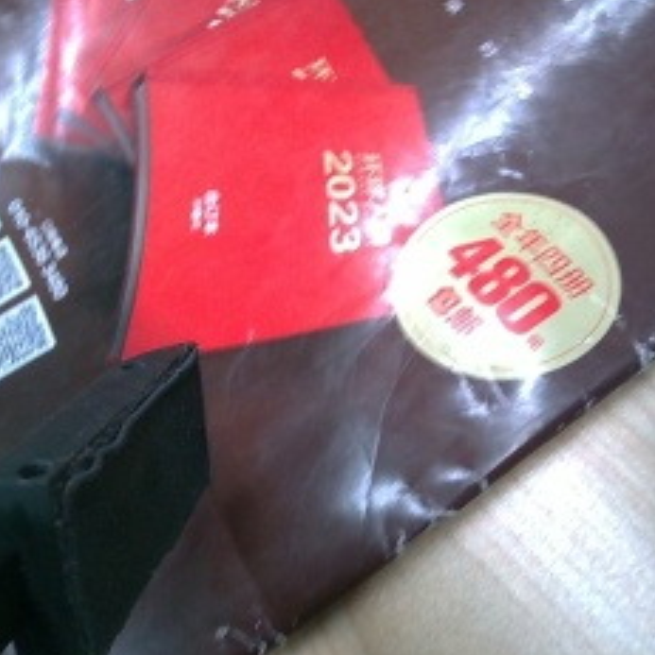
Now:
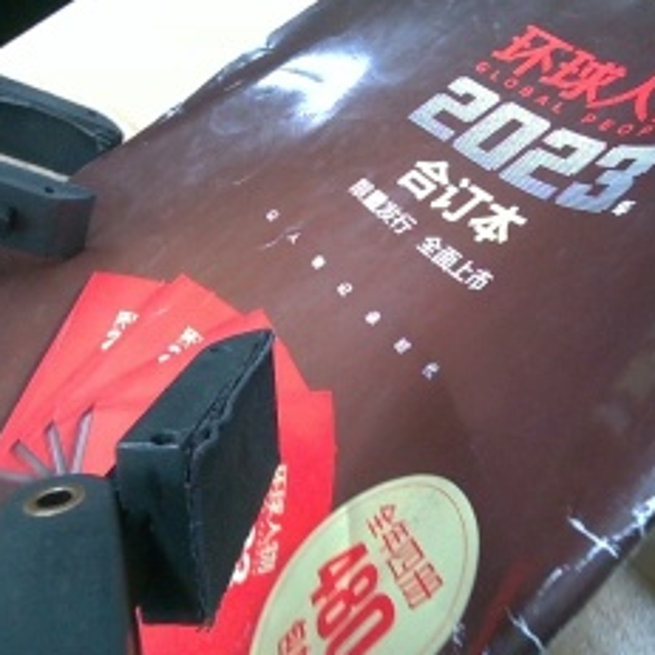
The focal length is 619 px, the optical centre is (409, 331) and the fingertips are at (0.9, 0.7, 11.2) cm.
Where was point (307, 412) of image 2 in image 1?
[392, 104]
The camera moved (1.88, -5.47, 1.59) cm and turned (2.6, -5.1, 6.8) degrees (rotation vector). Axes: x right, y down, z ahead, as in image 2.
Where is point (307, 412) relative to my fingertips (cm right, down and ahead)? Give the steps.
In image 1: (392, 104)
Lens distortion: small
With the camera's turn undone = (392, 104) rotated by (-2.6, 5.1, -6.8) degrees = (422, 136)
Shift in y = 136 - 412 = -276 px
Pixels from centre = 136 - 331 = -195 px
Depth = (focal length * move down - pixels from centre * move ahead) / shift = (619 * (-5.47) - (-195) * 1.59) / (-276) = (-3385.93 - (-310.05)) / (-276) = -3075.88 / (-276) = 11.1 cm
Right of the camera = (x - centre x) * depth / focal length = (307 - 409) * 11.1 / 619 = -1.8 cm
Down from the camera = (y - centre y) * depth / focal length = (412 - 331) * 11.1 / 619 = 1.5 cm
Offset = (right, down, depth) - fingertips = (-1.8, 1.5, 11.1) - (0.9, 0.7, 11.2) = (-2.7, 0.8, -0.1) cm
Is that point where the fingertips would close? maybe
